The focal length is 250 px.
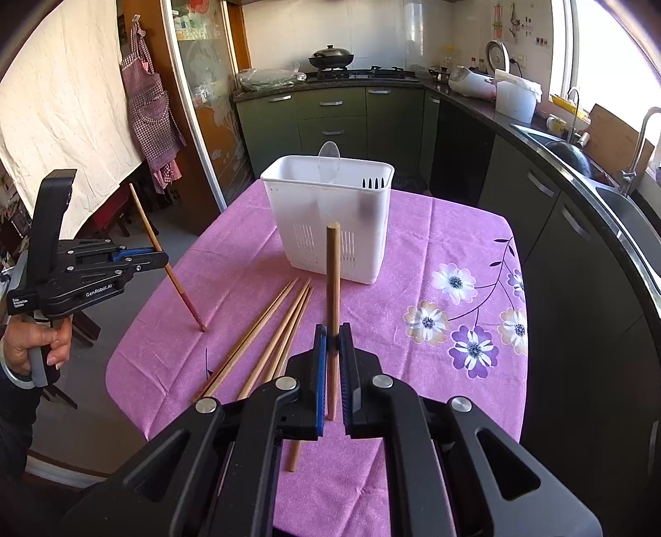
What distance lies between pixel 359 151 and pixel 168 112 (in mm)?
1303

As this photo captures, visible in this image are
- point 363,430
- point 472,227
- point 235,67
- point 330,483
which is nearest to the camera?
point 363,430

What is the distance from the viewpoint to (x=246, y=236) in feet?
1.467

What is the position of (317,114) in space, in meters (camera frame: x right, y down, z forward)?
(-0.074, -1.058, 1.466)

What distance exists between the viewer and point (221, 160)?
1.331 metres

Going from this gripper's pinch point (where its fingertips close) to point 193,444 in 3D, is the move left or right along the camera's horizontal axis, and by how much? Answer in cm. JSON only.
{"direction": "left", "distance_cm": 3.7}

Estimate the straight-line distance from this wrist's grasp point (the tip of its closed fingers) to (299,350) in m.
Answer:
0.183

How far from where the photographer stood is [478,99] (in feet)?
3.197

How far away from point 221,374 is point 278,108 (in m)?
1.683

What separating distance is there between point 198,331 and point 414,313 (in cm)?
30.1

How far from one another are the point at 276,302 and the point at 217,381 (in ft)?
0.438

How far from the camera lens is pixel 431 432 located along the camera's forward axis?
0.212 feet

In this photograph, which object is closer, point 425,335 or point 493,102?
point 425,335

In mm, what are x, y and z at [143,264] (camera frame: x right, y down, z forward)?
(-178, -8, 200)

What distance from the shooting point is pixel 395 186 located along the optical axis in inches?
68.89

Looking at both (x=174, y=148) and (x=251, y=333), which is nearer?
(x=251, y=333)

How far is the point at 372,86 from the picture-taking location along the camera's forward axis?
51.03 inches

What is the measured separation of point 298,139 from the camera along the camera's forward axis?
5.312ft

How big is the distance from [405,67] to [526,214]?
1734mm

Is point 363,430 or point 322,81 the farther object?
point 322,81

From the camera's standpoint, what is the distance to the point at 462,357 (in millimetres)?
268

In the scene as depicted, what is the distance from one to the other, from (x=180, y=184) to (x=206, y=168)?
0.276 meters

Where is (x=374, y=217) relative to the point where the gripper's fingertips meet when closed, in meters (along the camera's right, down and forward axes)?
(0.047, -0.093, 0.127)

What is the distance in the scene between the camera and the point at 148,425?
230 millimetres

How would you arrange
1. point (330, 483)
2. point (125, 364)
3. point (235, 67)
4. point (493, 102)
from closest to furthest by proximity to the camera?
point (330, 483) → point (125, 364) → point (493, 102) → point (235, 67)

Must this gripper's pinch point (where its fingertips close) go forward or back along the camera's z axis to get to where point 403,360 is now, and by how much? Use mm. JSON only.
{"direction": "forward", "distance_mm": 148}

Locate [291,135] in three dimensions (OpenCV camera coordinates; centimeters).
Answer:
(-25.7, -96.2, 159.4)
